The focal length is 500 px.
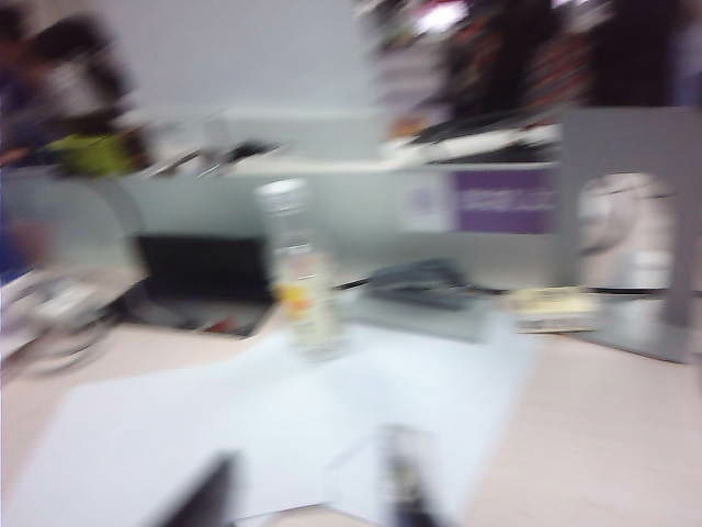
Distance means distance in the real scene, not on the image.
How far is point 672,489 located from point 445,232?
0.36 m

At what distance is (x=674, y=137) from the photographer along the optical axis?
0.47m

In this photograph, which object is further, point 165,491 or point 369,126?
point 369,126

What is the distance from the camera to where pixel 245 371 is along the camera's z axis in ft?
1.91

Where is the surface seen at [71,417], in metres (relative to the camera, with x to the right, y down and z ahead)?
(-0.312, 0.171, 0.548)

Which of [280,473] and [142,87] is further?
[142,87]

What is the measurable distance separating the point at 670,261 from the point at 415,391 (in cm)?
30.4

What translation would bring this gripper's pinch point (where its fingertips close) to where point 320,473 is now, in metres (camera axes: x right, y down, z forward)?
(-0.023, 0.150, 0.346)

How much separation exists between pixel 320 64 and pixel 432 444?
1.782ft

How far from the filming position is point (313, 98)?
76.4 centimetres

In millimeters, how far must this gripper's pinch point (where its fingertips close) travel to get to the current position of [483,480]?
370

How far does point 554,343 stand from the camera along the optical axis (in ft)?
1.83

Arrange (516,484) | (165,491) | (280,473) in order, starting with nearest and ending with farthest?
(280,473), (516,484), (165,491)

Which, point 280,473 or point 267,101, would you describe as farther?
point 267,101

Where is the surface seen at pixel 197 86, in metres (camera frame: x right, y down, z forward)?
(-0.276, -0.304, 0.868)

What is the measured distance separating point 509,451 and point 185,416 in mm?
326

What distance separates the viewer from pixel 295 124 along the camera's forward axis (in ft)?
2.61

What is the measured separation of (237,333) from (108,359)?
0.16m

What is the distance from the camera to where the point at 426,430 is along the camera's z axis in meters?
0.47

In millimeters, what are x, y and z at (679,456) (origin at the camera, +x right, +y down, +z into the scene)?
(268, 161, 414)

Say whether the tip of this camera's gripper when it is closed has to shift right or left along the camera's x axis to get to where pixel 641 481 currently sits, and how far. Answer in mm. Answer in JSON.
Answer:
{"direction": "right", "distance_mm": 235}

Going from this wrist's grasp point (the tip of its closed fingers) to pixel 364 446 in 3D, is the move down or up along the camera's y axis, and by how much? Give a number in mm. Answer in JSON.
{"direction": "down", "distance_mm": 134}

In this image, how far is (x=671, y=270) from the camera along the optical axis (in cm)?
53.5

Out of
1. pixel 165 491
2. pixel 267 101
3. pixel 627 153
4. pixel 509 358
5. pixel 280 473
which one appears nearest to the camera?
pixel 280 473

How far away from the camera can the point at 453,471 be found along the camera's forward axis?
0.43 meters

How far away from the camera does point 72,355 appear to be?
65.2 centimetres

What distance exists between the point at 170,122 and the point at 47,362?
0.50m
